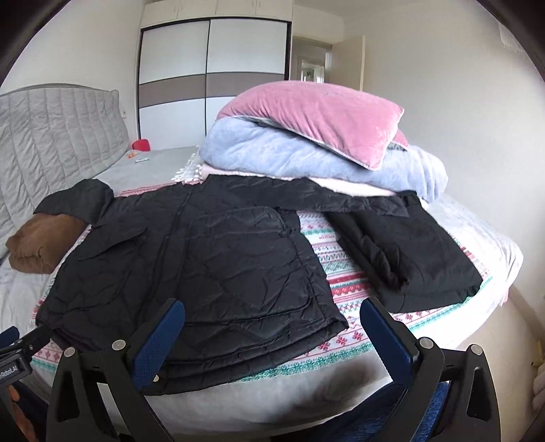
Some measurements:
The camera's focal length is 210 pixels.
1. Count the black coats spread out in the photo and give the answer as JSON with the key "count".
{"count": 1}
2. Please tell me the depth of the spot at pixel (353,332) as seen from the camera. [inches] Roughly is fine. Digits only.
11
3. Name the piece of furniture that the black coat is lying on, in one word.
Bed
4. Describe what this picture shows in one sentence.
A black padded coat is spread out on a bed with a patterned cover, with pink and pale blue bedding piled behind it, a wardrobe in the background and gripper parts at the bottom edge.
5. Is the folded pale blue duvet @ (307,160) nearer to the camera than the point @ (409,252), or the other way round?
point @ (409,252)
